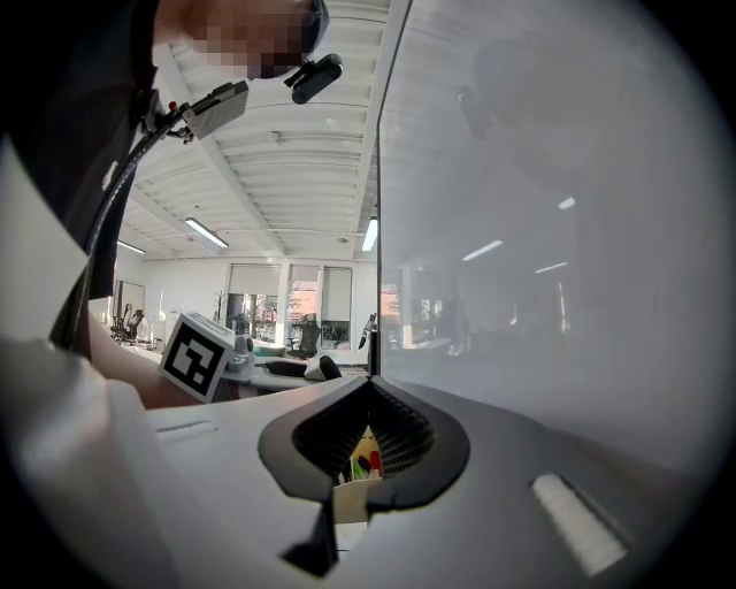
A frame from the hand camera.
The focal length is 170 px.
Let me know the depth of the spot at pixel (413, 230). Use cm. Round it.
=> 19 centimetres
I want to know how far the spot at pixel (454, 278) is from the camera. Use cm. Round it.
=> 12 centimetres
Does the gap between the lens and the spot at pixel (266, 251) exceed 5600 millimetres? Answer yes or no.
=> no
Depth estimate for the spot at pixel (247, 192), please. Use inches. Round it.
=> 78 inches
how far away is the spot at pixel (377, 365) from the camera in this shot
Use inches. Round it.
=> 11 inches
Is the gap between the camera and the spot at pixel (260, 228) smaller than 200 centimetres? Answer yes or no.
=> no
